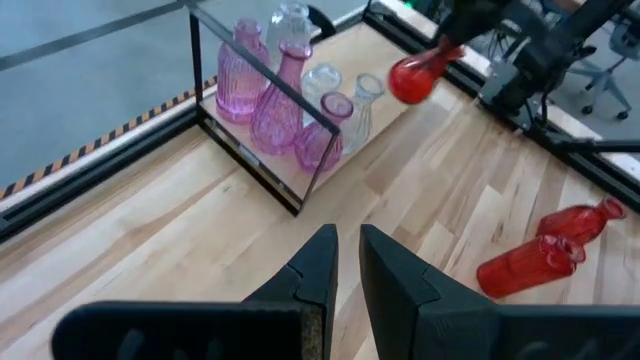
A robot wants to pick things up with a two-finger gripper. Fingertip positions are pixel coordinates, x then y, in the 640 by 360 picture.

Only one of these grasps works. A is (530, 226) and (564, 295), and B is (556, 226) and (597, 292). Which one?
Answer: A

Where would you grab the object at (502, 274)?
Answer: [[527, 232], [564, 288]]

